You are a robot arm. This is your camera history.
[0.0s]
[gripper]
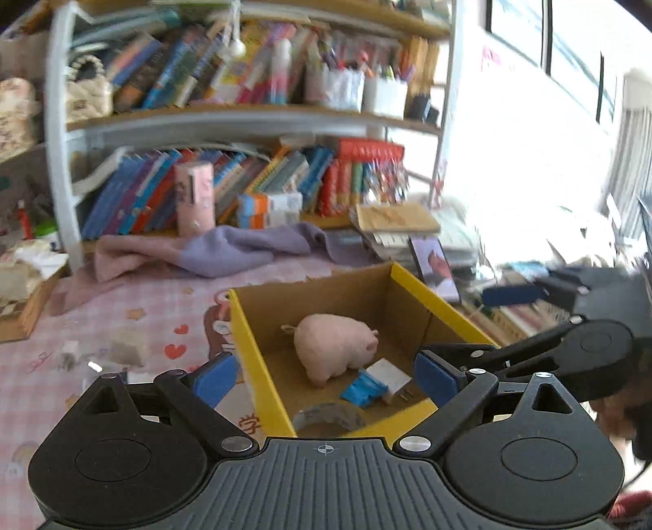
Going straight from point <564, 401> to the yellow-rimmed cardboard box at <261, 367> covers 23cm.
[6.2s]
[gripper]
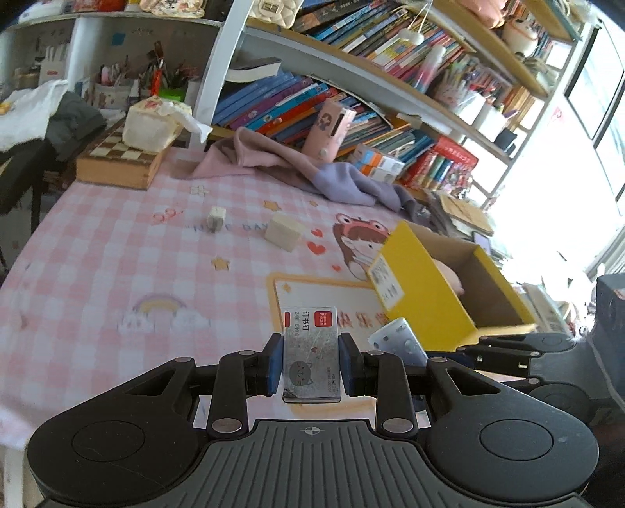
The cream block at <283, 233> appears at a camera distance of 45cm.
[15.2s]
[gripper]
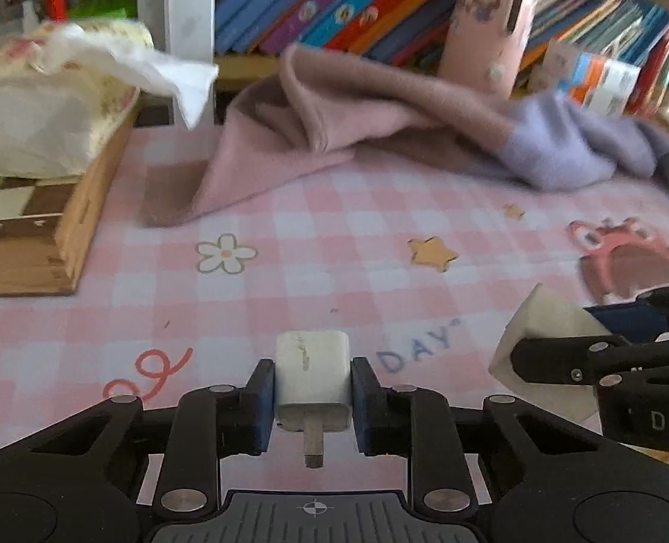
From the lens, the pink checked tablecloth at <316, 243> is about 30cm away.
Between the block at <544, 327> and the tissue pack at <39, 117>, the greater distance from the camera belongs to the tissue pack.
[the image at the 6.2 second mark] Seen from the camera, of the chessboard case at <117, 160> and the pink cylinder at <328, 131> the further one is the pink cylinder.
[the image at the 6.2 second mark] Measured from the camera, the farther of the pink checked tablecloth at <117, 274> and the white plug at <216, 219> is the white plug.
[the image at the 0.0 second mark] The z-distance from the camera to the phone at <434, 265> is 59cm.
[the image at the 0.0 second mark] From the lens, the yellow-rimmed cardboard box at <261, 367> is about 25cm away.
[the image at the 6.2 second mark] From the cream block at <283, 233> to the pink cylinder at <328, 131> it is 34cm.
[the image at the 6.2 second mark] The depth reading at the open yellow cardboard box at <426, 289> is 38cm.
